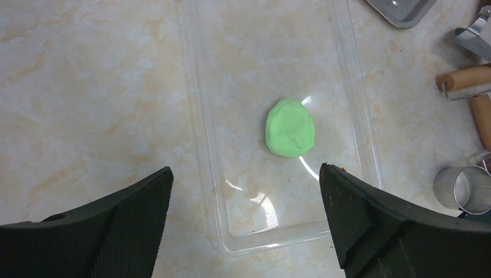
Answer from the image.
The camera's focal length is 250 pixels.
Prompt: Which horizontal direction in the camera image points from the dough toward the wooden roller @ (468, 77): right or left?
Options: right | left
Response: right

Prompt: Gripper yanks the wooden roller sideways, camera view: which way does it go, left or right?
Options: left | right
Response: left

